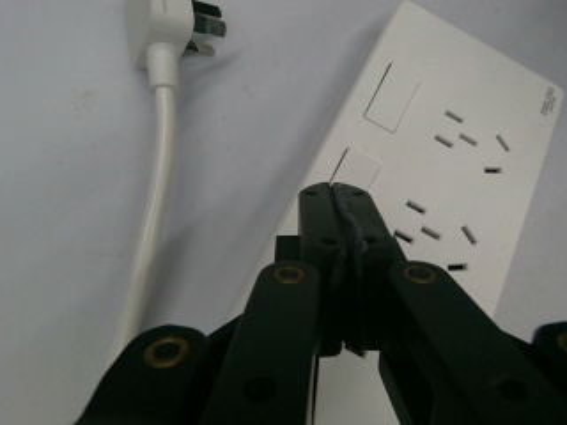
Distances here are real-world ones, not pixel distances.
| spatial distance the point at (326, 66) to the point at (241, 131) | 2.1in |
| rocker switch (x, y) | (357, 167) |
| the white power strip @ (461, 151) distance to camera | 6.0in |
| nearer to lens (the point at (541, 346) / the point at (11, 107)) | The point at (541, 346) |
